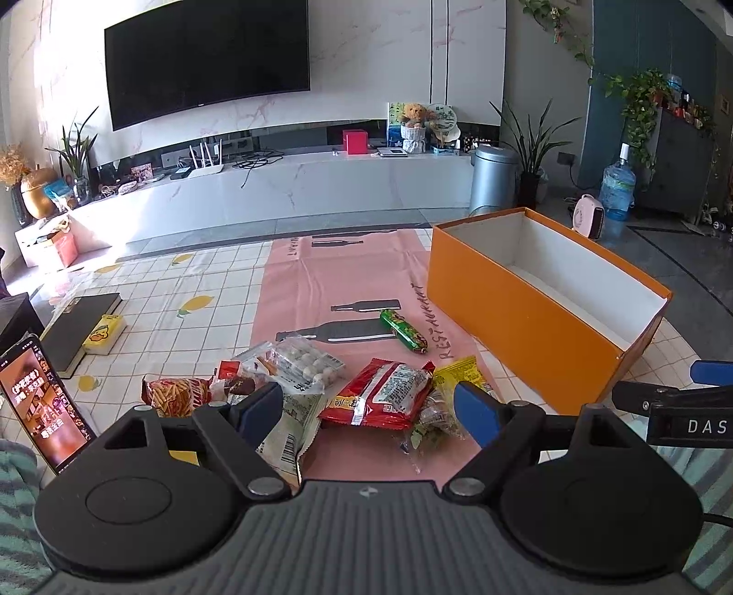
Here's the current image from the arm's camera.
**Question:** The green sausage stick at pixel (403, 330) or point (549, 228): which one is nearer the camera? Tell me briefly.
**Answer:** Looks like the green sausage stick at pixel (403, 330).

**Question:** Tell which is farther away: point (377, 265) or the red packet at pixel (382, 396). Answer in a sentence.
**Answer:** Point (377, 265) is the farther one.

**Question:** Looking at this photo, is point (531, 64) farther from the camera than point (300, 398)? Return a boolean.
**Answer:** True

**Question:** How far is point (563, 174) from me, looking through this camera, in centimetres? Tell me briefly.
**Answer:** Roughly 208.2 cm.

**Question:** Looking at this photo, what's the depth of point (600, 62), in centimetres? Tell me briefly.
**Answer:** Close to 152.5 cm.

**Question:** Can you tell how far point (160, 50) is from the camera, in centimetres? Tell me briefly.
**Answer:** Approximately 116.5 cm.

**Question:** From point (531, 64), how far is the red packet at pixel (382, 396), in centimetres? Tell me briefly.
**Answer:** Around 232.0 cm.

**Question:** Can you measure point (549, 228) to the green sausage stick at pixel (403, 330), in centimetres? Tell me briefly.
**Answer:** Roughly 30.3 cm.

